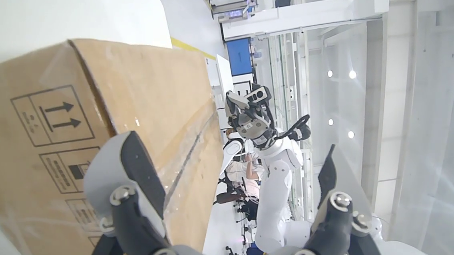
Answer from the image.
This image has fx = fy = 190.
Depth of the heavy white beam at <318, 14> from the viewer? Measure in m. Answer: 4.478 m
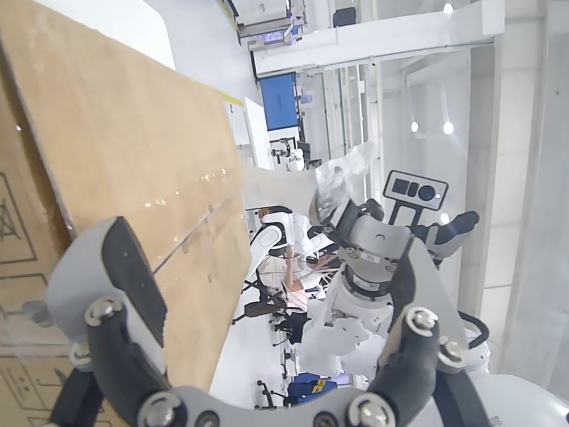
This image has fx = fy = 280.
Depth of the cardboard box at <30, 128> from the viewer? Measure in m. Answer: 0.091 m
